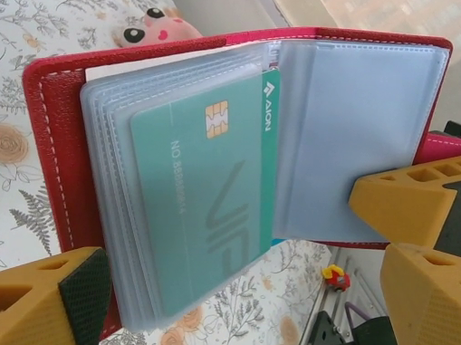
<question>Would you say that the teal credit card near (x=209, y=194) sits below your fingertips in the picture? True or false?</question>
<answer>False</answer>
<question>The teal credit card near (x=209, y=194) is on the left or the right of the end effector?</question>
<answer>Left</answer>
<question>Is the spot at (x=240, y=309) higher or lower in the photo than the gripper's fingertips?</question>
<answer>Lower</answer>
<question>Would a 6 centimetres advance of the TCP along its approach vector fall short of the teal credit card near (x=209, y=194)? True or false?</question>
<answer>False</answer>
